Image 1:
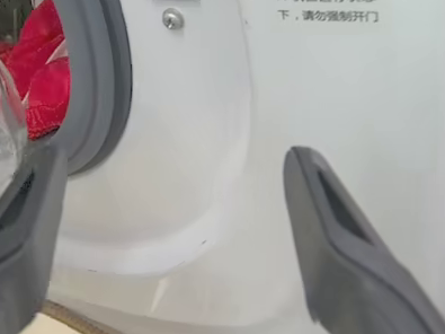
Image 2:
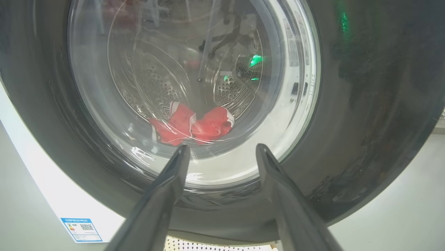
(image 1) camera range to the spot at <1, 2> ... 0.459 m
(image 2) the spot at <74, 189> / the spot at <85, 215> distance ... 0.087 m
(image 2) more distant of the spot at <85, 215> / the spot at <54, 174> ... the spot at <85, 215>
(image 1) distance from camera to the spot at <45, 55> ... 0.405 m
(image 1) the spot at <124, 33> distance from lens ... 0.233 m
